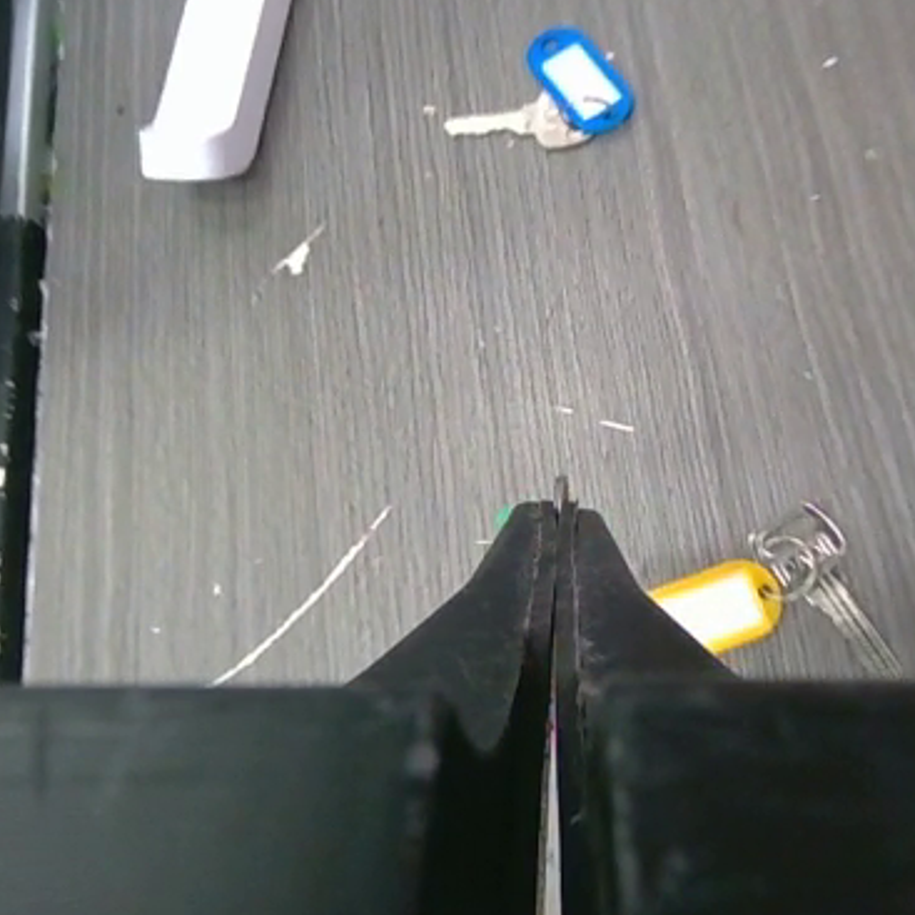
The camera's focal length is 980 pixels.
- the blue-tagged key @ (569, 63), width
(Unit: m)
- roughly 0.022 m
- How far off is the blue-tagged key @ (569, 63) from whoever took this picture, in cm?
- roughly 33.0 cm
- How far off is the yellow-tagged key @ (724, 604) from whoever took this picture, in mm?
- roughly 267 mm
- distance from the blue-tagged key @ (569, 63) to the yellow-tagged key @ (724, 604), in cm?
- roughly 18.6 cm
